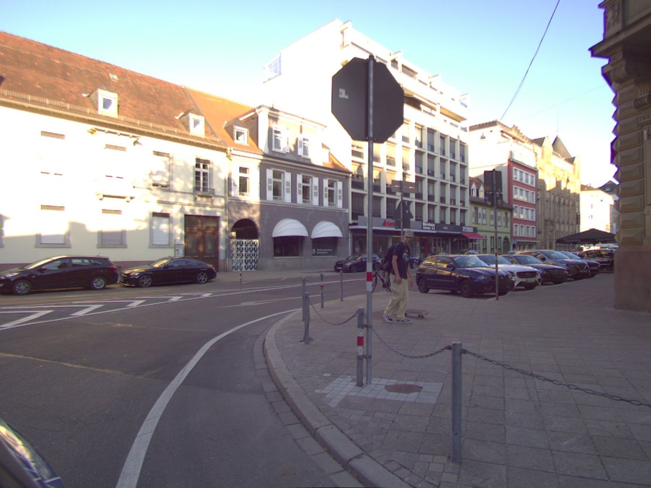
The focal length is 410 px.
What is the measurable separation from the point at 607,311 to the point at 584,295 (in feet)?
12.5

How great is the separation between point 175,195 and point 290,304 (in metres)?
15.5

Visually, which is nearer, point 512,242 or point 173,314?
point 173,314

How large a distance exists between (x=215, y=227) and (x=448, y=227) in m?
29.2

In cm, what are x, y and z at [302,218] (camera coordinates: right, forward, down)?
(-183, 3265, -200)

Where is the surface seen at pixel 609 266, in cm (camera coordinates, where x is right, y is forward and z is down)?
(1963, 2727, 151)

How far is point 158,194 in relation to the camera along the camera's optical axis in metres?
24.7

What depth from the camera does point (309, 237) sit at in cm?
3316

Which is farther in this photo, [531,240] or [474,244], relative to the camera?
[531,240]

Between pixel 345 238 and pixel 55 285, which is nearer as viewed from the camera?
pixel 55 285

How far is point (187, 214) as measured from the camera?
25.9 metres

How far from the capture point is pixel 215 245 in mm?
27561

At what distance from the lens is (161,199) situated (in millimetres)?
24811

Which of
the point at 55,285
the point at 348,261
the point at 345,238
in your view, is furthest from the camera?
the point at 345,238

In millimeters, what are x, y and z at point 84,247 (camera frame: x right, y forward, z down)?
(-12699, 21898, 172)

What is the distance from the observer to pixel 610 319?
7.17 metres

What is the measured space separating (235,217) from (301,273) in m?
5.96

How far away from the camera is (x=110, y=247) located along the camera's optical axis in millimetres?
22766

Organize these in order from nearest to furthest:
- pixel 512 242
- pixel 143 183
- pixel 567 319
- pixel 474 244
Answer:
1. pixel 567 319
2. pixel 143 183
3. pixel 474 244
4. pixel 512 242

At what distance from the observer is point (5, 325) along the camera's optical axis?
9.17 m

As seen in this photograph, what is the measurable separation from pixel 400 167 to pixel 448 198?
34.6ft

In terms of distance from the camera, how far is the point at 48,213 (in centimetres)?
2099

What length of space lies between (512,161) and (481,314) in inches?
2469
